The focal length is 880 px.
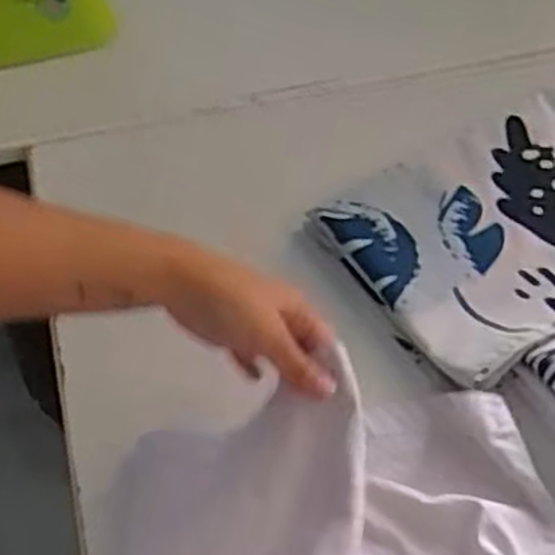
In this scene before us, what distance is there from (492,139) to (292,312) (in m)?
0.324

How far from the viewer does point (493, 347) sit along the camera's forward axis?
60.1cm

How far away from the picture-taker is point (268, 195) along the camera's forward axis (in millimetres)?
854

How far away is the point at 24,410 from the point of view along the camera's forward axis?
1382 millimetres

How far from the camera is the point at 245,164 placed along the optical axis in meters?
0.847

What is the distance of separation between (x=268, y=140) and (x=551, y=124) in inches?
9.99

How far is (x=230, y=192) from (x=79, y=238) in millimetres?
411

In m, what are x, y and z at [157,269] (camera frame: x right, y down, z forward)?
(-0.061, -0.003, 0.477)

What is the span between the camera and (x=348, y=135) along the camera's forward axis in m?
0.828

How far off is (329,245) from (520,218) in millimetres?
155

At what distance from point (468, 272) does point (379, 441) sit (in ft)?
0.508

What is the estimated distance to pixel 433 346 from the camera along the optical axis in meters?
0.623

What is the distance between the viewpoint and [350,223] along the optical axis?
69.3 cm

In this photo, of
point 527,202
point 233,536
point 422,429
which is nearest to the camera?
point 233,536

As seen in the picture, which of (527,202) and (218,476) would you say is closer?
(218,476)

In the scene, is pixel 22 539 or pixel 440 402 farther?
pixel 22 539

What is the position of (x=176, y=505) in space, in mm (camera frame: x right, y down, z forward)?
(-64, 146, 562)

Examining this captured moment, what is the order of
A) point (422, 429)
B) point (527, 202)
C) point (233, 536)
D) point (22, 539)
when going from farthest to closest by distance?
point (22, 539)
point (527, 202)
point (422, 429)
point (233, 536)

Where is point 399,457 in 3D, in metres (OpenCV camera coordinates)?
(0.083, 0.123, 0.592)

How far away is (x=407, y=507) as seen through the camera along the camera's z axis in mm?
559

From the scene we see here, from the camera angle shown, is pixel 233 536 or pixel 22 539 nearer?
pixel 233 536

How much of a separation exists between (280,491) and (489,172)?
0.344m

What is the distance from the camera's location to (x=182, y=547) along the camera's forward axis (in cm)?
53.6
